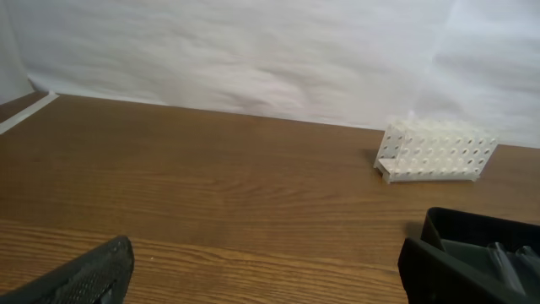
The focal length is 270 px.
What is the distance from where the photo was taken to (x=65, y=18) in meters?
0.568

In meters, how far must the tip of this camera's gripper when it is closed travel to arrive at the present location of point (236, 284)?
0.204

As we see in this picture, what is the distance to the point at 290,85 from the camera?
0.603m

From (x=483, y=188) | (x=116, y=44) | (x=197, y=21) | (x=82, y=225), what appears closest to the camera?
(x=82, y=225)

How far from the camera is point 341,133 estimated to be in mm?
604

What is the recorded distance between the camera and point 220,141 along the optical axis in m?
0.523

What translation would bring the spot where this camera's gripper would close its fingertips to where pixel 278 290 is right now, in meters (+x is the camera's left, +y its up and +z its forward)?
(-0.014, -0.102, 0.176)

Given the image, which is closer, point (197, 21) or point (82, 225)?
point (82, 225)

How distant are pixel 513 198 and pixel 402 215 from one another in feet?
0.724

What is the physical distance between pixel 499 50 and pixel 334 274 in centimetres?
56.8

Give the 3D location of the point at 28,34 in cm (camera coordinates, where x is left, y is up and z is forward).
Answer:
(51.5, 25.9, 59.2)

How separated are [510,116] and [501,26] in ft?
0.655

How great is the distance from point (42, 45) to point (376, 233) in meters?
0.765

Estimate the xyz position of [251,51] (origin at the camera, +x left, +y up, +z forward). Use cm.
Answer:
(2.7, 21.1, 57.2)

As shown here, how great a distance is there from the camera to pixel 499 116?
596mm

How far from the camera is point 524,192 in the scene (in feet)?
1.520

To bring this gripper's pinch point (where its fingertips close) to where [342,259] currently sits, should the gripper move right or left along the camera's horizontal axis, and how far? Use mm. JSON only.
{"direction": "right", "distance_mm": 90}

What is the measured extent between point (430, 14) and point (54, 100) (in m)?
0.816

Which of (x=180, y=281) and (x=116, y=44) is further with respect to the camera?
(x=116, y=44)

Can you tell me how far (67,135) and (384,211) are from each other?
1.798 ft

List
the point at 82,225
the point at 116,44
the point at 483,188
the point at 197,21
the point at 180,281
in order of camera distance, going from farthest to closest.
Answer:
the point at 116,44 > the point at 197,21 > the point at 483,188 > the point at 82,225 > the point at 180,281

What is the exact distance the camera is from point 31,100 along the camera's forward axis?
605mm

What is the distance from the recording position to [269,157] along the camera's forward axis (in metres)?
0.490

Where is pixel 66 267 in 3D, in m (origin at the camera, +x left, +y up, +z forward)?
(0.053, -0.031, 0.072)

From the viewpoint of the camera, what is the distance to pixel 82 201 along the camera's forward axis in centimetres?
35.2

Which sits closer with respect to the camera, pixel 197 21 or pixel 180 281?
pixel 180 281

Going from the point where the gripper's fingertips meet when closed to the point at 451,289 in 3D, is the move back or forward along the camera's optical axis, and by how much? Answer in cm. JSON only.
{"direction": "back", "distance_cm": 2.9}
